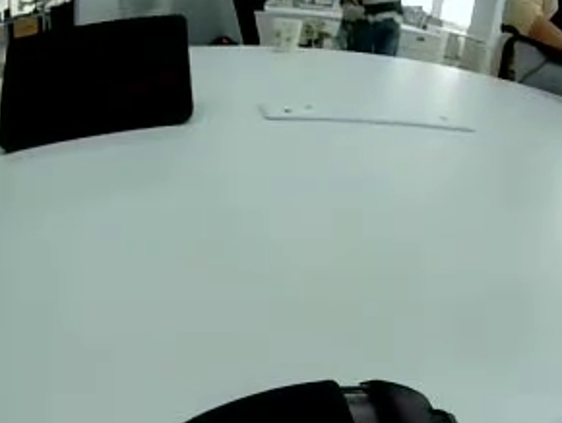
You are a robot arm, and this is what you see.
Between the surface at [460, 24] and the surface at [80, 214], the one more in the foreground is the surface at [80, 214].
The surface at [146, 208] lies at roughly 11.5 inches from the camera.
From the viewpoint of this photo, the surface at [543, 103] is 37.0 inches away.
The camera is separated from the surface at [431, 321] by 8.3 inches.
Seen from the camera, the surface at [390, 39] lies at a depth of 103.4 inches.
The 3D distance between the surface at [543, 103] and the surface at [460, 24] comes to 199.5 inches.
